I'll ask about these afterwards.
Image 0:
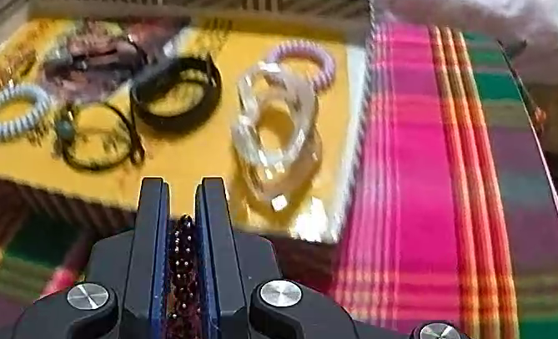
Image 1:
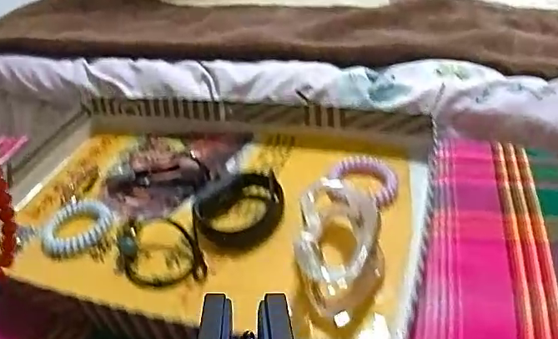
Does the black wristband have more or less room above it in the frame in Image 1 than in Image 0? more
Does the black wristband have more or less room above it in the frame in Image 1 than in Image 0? more
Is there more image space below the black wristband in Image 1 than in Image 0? no
